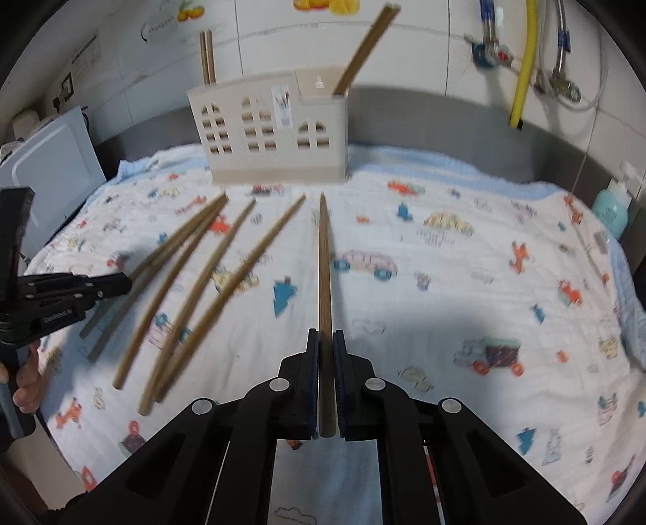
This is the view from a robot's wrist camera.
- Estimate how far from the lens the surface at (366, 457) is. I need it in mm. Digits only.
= 104
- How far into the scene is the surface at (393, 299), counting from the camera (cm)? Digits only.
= 17.2
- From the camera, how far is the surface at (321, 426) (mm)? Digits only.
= 102
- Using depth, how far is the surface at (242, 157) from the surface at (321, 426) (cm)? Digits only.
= 29.6
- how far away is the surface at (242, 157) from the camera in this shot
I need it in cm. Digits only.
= 27.6
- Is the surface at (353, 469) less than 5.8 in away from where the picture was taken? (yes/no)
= yes
